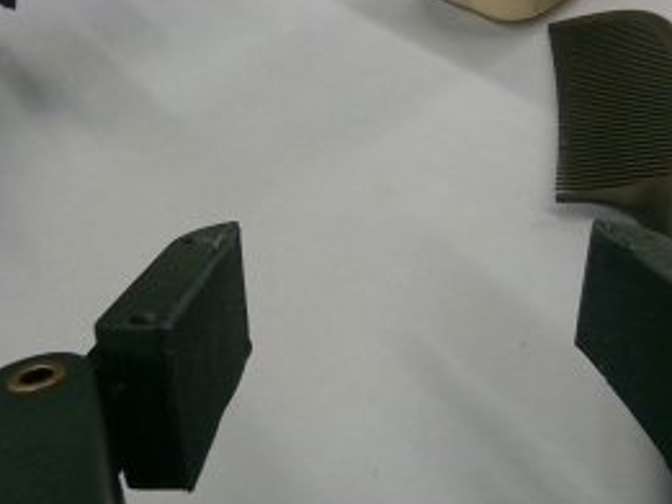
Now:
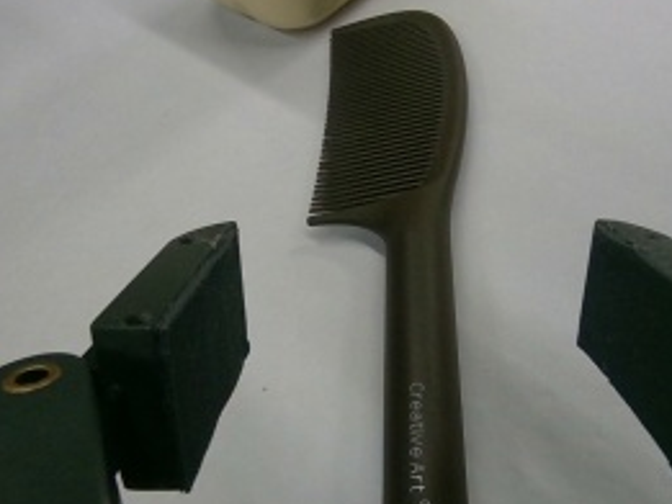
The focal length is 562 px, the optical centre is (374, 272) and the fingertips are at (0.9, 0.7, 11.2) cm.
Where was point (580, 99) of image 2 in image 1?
out of view
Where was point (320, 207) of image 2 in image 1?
[565, 186]
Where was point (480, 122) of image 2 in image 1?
out of view
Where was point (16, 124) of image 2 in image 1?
[237, 93]
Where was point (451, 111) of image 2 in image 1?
out of view
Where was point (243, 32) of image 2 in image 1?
[453, 20]
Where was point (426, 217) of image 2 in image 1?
out of view
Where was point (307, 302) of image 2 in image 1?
[556, 271]
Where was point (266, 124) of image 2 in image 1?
[491, 107]
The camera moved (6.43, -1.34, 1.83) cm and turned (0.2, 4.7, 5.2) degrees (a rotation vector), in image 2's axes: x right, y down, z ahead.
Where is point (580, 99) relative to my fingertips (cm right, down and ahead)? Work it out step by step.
In image 1: out of view, so can't triangulate
Estimated depth: about 18.7 cm
Right of the camera = (x - centre x) * depth / focal length = (580 - 374) * 18.7 / 562 = 6.9 cm
Down from the camera = (y - centre y) * depth / focal length = (99 - 272) * 18.7 / 562 = -5.8 cm
Offset = (right, down, depth) - fingertips = (6.9, -5.8, 18.7) - (0.9, 0.7, 11.2) = (6.0, -6.5, 7.5) cm
Between the fingers? no
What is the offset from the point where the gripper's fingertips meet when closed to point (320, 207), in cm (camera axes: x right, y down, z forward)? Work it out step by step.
In image 1: (565, 186)
Lens distortion: small
With the camera's turn undone = (565, 186) rotated by (-0.2, -4.7, -5.2) degrees = (507, 175)
Parallax in x = 507 - 320 = 187 px
Pixels from centre = 507 - 374 = 133 px
Depth = (focal length * move right - pixels from centre * move ahead) / parallax = (562 * 6.43 - 133 * 1.83) / 187 = (3613.66 - 243.39) / 187 = 3370.27 / 187 = 18.0 cm
Right of the camera = (x - centre x) * depth / focal length = (320 - 374) * 18.0 / 562 = -1.7 cm
Down from the camera = (y - centre y) * depth / focal length = (207 - 272) * 18.0 / 562 = -2.1 cm
Offset = (right, down, depth) - fingertips = (-1.7, -2.1, 18.0) - (0.9, 0.7, 11.2) = (-2.6, -2.8, 6.8) cm
Between the fingers? no
